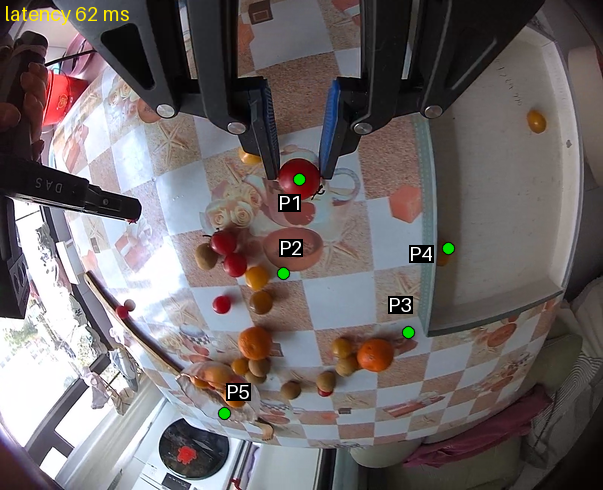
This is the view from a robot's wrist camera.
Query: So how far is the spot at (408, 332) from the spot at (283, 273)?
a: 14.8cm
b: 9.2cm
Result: a
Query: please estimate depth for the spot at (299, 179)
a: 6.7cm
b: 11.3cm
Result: b
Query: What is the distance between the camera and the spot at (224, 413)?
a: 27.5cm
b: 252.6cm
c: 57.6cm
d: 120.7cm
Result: a
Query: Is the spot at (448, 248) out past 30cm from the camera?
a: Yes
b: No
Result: b
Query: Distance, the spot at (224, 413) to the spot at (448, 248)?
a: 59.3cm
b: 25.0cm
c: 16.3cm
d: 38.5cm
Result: d
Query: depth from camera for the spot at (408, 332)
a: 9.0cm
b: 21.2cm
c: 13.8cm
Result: b
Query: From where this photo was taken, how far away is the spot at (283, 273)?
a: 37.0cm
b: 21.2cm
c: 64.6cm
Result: b
